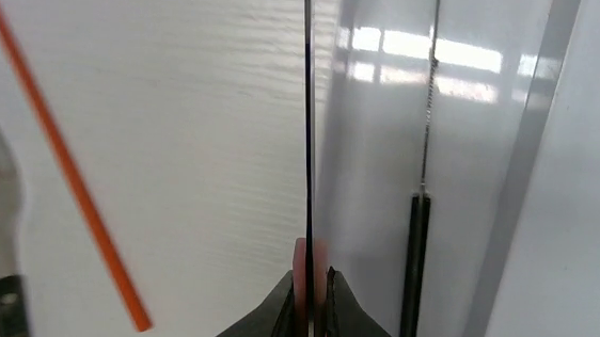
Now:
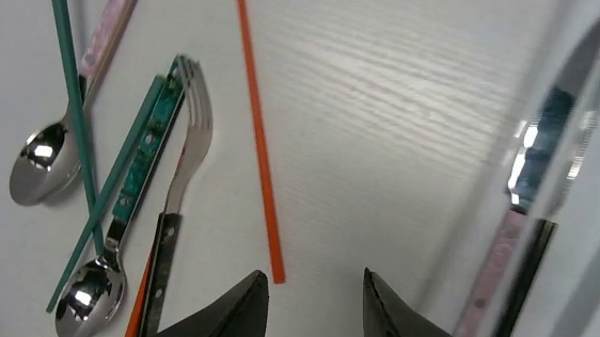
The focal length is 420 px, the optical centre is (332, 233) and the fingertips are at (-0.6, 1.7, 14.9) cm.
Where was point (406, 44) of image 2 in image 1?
[200, 12]
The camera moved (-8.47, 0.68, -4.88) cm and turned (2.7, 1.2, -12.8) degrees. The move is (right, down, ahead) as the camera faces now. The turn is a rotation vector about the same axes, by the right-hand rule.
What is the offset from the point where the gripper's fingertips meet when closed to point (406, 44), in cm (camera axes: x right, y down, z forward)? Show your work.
Same point in image 1: (200, 12)
Lens distortion: small
Without the rotation = (200, 12) rotated by (-2.7, -1.2, 12.8) degrees = (243, 11)
Shift in x = 243 − 406 = -163 px
Pixels from centre = 243 − 332 = -89 px
Depth = (focal length × move right − pixels from centre × move ahead) / shift = (420 × (-8.47) − (-89) × (-4.88)) / (-163) = (-3557.4 − 434.32) / (-163) = -3991.72 / (-163) = 24.5 cm
Right of the camera ≈ 4.3 cm
Down from the camera ≈ -11.2 cm
Offset = (right, down, depth) − fingertips = (4.3, -11.2, 24.5) − (-0.6, 1.7, 14.9) = (4.9, -12.9, 9.6) cm
Between the fingers? no
